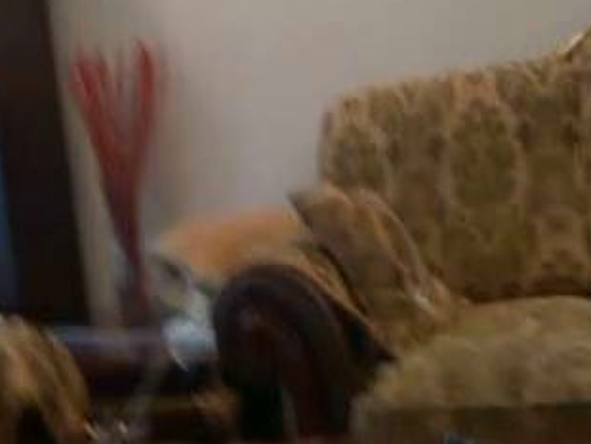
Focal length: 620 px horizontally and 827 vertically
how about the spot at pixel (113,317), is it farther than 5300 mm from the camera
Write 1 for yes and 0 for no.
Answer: 0
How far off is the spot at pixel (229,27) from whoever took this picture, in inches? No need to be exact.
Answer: 91
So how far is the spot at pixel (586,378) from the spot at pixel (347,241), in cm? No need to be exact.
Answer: 54
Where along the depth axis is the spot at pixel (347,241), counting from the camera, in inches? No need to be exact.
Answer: 58
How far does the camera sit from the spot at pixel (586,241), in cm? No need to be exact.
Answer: 166
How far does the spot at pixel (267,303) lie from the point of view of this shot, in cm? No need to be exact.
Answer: 135
